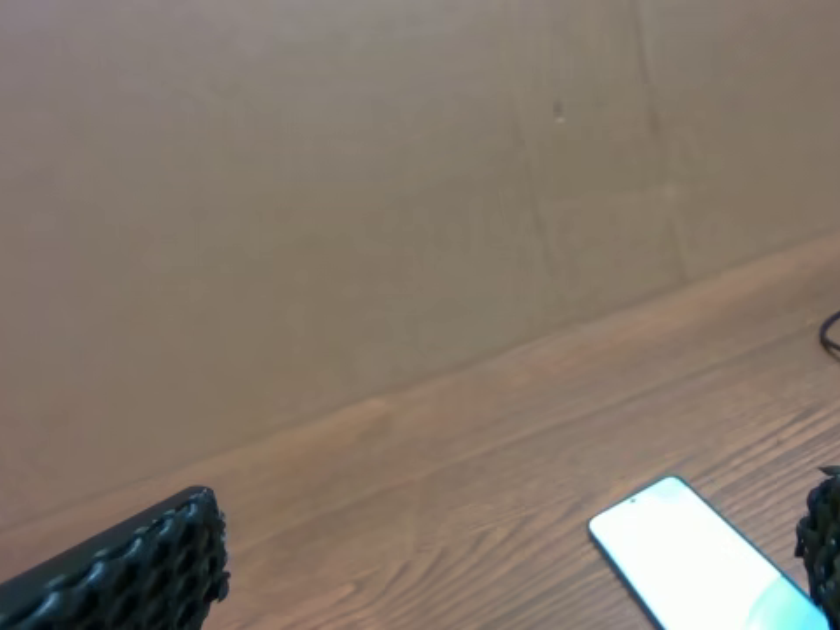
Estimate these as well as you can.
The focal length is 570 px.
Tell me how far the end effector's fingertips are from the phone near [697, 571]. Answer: 0.294 metres in a straight line.
